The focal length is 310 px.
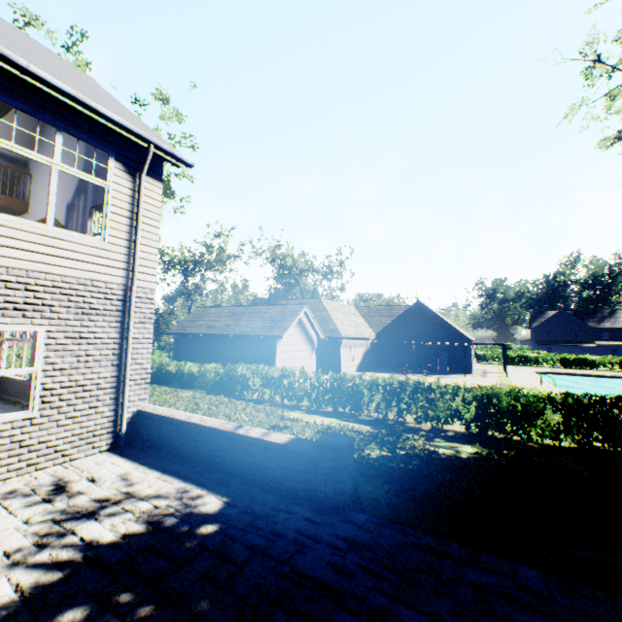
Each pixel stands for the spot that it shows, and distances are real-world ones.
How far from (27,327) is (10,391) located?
27.1ft

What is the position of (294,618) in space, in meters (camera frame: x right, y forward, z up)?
(-0.14, 2.77, -2.74)

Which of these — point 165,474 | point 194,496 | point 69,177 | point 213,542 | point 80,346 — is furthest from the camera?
point 69,177

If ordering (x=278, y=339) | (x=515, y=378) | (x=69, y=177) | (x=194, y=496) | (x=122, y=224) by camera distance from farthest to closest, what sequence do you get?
(x=515, y=378) > (x=278, y=339) > (x=69, y=177) > (x=122, y=224) > (x=194, y=496)

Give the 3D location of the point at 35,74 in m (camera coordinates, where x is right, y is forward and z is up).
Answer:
(-4.64, 5.23, 3.98)

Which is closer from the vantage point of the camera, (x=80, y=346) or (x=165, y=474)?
(x=165, y=474)

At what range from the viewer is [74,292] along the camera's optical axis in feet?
19.8

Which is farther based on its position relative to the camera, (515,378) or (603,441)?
(515,378)

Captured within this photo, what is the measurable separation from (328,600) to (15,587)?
10.0ft

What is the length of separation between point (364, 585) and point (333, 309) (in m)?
32.4

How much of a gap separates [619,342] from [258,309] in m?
79.4

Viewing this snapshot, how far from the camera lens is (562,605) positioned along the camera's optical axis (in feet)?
9.78

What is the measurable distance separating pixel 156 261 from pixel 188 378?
13341mm

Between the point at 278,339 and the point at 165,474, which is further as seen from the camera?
the point at 278,339

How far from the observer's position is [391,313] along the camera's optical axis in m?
40.3

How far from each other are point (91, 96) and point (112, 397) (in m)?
6.57

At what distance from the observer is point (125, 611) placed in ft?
9.18

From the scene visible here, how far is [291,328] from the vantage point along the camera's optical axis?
67.5 ft

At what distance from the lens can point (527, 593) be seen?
3121 mm

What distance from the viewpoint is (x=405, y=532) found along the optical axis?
13.3 ft

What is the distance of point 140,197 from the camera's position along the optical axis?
23.2 ft

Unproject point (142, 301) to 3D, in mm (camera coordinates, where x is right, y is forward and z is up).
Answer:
(-3903, 7199, 214)

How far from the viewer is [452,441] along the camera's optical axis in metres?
10.6
